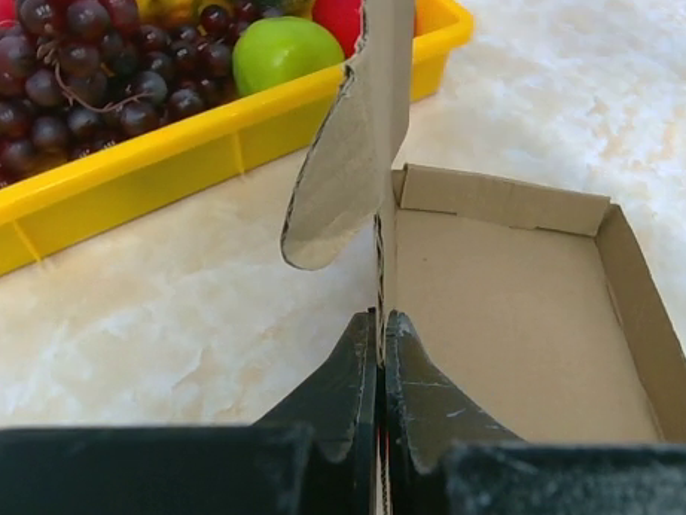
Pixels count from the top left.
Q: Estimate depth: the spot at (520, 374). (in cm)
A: 28.8 centimeters.
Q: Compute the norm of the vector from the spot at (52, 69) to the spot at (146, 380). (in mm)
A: 176 millimeters.
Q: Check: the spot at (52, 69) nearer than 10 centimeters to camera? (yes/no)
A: No.
